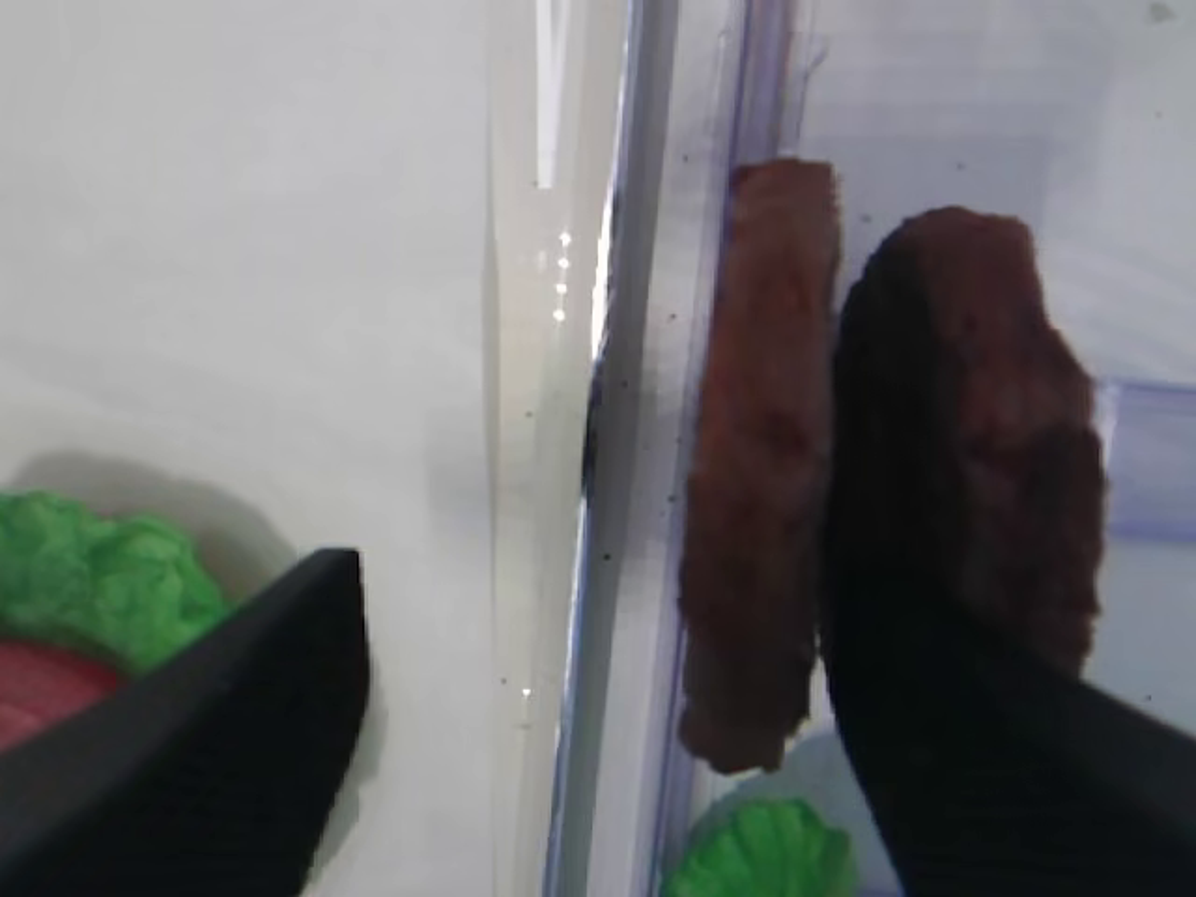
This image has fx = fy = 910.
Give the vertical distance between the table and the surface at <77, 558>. about 2.1cm
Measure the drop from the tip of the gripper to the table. about 7.7cm
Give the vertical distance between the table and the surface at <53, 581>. about 2.1cm
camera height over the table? about 19.2cm
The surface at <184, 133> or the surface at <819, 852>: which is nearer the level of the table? the surface at <184, 133>
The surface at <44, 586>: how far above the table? about 2.1cm
